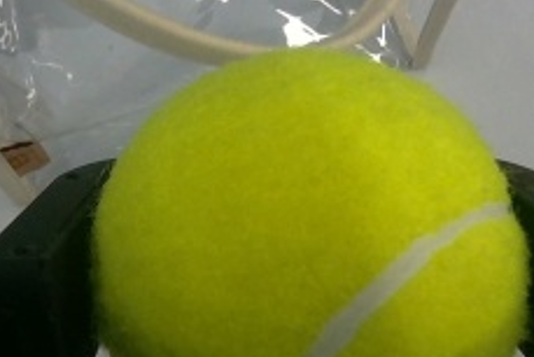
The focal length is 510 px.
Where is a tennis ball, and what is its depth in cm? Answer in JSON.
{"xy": [311, 248], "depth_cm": 6.4}
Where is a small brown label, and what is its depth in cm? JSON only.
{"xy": [26, 157], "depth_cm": 24.7}
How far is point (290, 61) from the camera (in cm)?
8.1
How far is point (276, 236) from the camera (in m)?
0.065
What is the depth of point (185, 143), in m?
0.075
